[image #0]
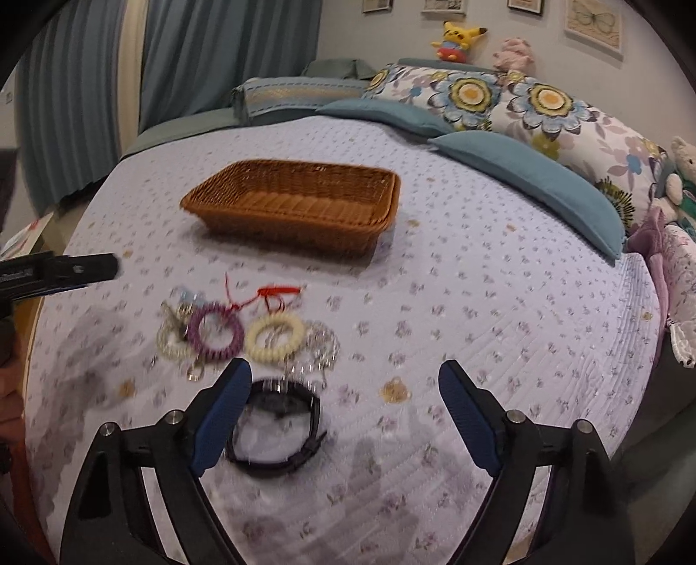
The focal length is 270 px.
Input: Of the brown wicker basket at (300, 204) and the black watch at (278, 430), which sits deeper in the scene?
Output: Probably the brown wicker basket.
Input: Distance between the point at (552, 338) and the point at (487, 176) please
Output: About 546 mm apart.
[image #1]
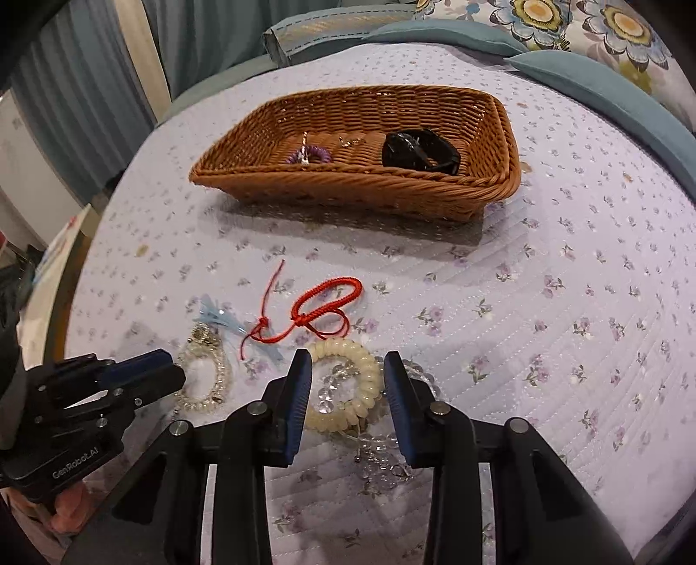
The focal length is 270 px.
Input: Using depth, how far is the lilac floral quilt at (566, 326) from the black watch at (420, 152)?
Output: roughly 155 mm
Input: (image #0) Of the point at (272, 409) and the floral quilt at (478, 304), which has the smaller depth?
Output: The point at (272, 409) sits closer.
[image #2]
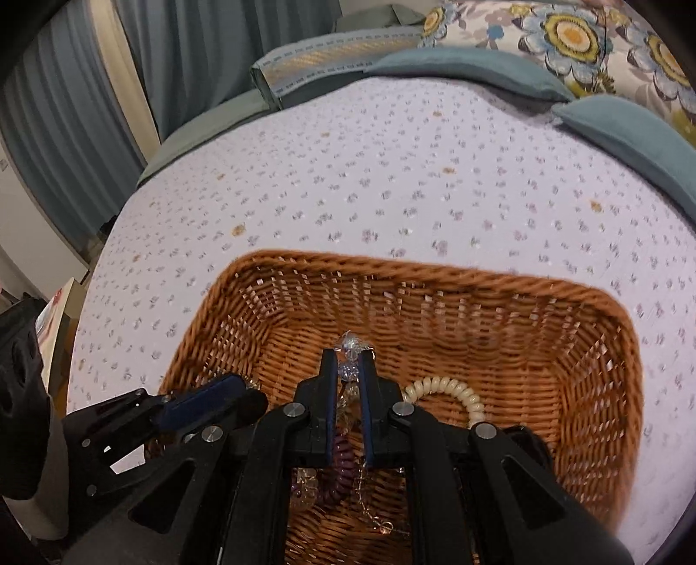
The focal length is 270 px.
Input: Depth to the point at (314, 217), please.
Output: Approximately 298 mm.
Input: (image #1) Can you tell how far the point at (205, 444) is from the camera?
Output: 65 mm.
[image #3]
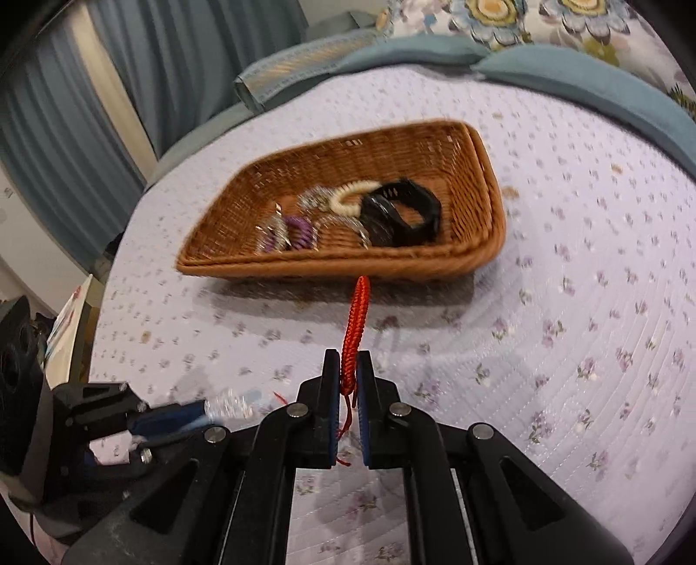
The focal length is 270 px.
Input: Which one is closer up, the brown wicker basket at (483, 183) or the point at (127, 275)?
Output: The brown wicker basket at (483, 183) is closer.
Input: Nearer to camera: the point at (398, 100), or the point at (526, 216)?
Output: The point at (526, 216) is the nearer one.
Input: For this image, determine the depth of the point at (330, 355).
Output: I'd say 115 mm.
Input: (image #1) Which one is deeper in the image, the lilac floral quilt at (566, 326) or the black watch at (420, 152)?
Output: The black watch, I'd say.
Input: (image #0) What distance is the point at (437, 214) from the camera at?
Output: Approximately 467 mm.
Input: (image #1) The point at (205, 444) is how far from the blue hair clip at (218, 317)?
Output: Straight line: 129 mm.
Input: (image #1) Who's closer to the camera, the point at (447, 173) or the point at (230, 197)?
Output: The point at (447, 173), I think.
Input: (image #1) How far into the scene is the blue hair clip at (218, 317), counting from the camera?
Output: 180 mm from the camera.
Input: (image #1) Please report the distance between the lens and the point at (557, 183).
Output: Depth: 194 mm.
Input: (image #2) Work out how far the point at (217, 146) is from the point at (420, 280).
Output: approx 744 mm
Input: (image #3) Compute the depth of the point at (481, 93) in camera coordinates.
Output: Estimated at 397 mm.
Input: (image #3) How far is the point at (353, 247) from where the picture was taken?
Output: Around 220 mm.
